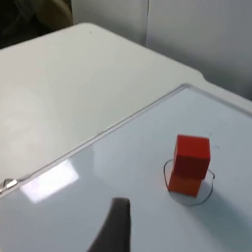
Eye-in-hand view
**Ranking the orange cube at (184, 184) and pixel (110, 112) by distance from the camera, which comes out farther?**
Pixel (110, 112) is deeper.

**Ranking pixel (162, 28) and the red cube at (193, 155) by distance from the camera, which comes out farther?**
Pixel (162, 28) is deeper.

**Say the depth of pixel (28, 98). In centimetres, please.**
Roughly 76.7 cm from the viewpoint.

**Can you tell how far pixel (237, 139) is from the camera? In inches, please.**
It's 26.1 in away.

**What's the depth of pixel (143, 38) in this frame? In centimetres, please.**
Around 105.6 cm.

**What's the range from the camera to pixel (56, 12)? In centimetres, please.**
That's 199.5 cm.

